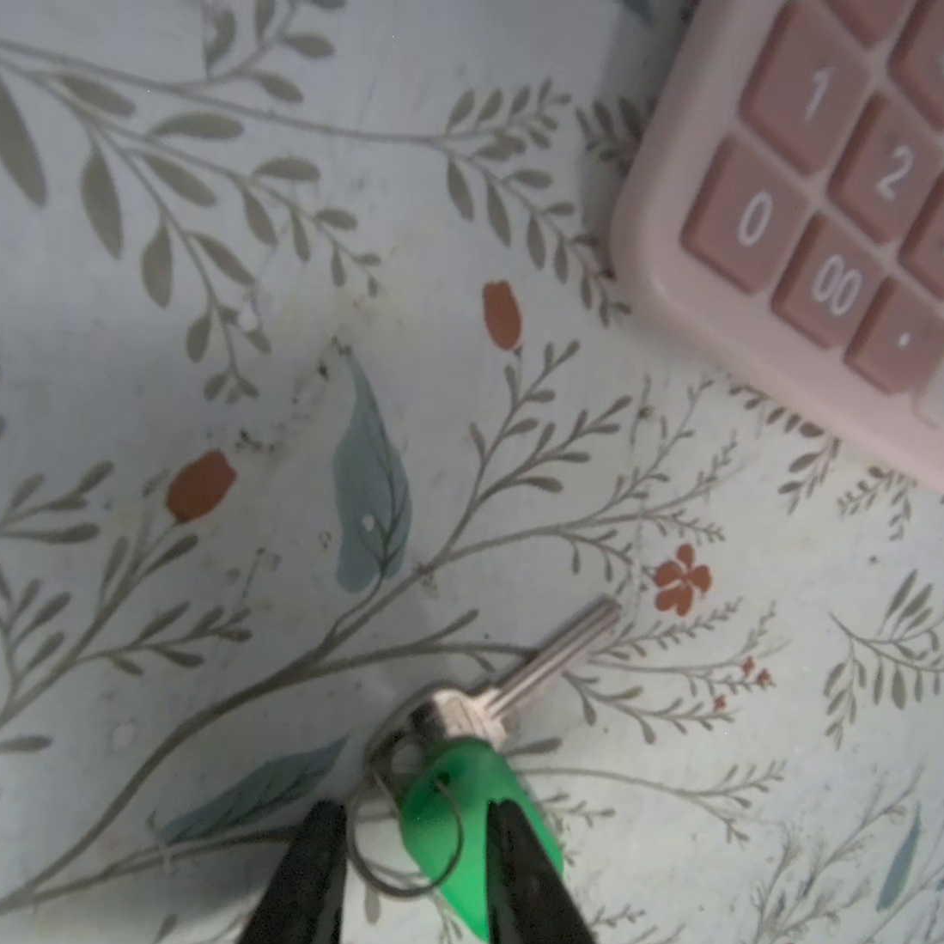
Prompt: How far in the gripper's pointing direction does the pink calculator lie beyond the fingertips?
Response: The along-axis distance from the fingertips to the pink calculator works out to 4.2 centimeters.

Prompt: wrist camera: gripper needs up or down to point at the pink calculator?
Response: To be aimed dead at the pink calculator, I should move in my camera view up.

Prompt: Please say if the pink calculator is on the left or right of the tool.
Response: The lateral correction needed for the pink calculator is to the right.

